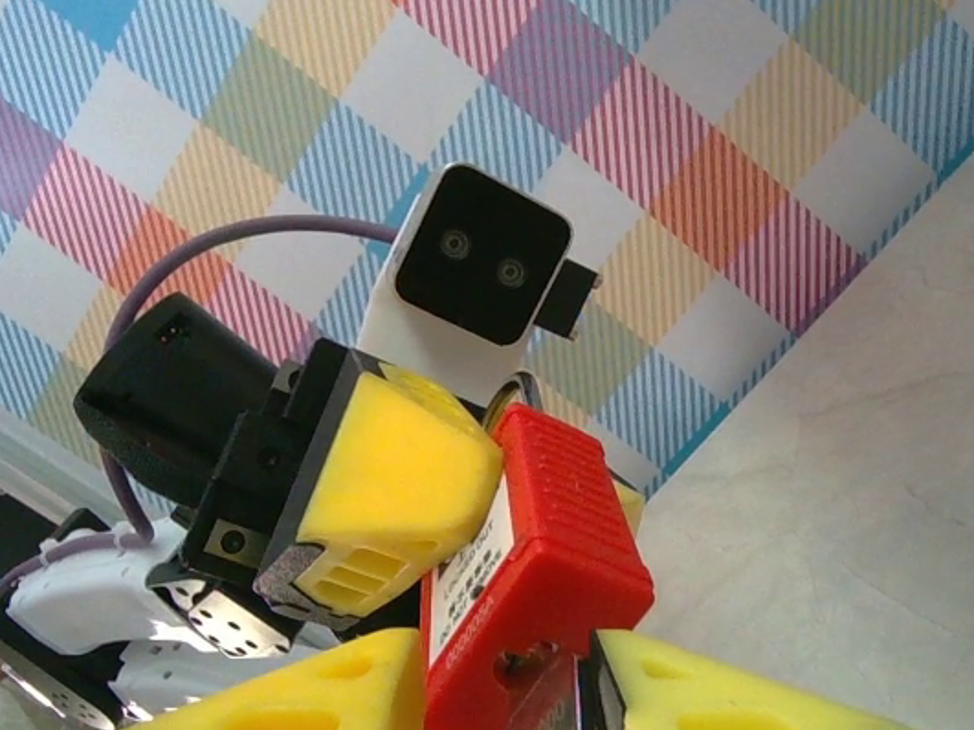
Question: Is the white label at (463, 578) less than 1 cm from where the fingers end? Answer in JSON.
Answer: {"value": false}

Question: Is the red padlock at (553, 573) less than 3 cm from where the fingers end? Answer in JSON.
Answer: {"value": true}

